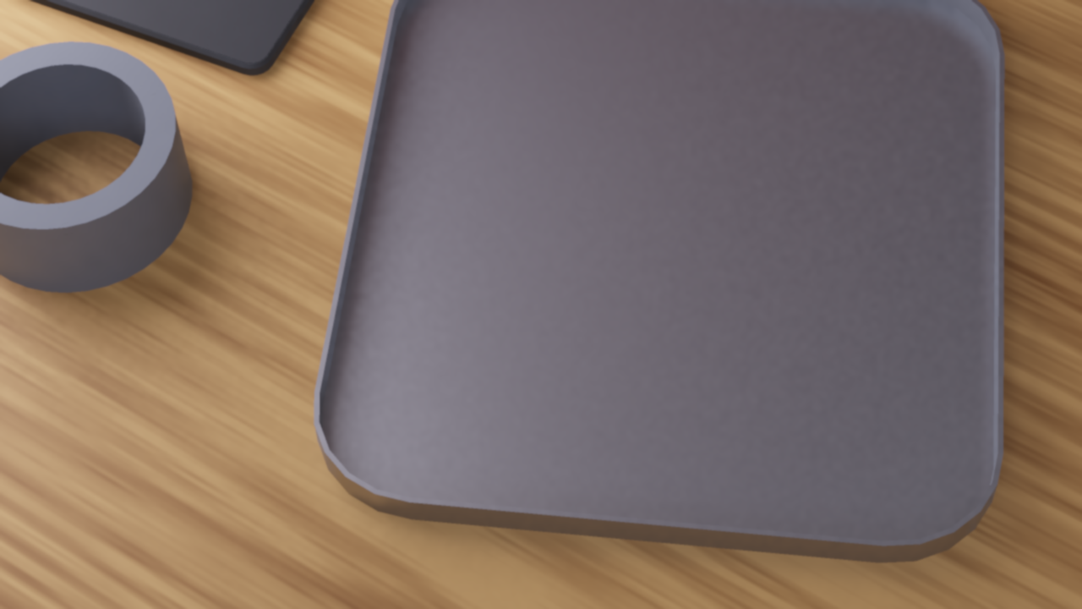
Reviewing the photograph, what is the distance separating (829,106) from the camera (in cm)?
102.4

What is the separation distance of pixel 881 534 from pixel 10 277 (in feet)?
1.282

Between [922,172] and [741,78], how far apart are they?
0.096 meters

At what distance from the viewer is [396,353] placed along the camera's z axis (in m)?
0.956

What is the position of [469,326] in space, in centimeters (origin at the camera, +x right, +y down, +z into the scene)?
(-3.1, 1.0, 96.3)

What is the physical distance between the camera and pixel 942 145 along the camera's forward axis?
101.1 cm

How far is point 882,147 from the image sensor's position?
1.011 m

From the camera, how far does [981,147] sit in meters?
1.010

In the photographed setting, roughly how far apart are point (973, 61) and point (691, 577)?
29.6 centimetres

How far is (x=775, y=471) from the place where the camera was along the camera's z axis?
36.26 inches

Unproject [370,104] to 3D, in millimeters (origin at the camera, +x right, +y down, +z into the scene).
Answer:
(-78, -92, 1035)

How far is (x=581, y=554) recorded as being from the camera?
90.6cm

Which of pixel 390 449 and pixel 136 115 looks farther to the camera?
pixel 136 115

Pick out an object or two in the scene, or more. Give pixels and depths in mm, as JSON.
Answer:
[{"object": "tray", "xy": [678, 274], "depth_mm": 976}]

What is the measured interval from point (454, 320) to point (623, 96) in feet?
0.469

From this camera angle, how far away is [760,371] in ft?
3.109

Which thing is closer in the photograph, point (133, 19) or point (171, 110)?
point (171, 110)

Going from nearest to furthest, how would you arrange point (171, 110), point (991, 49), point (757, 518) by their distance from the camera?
point (757, 518)
point (171, 110)
point (991, 49)
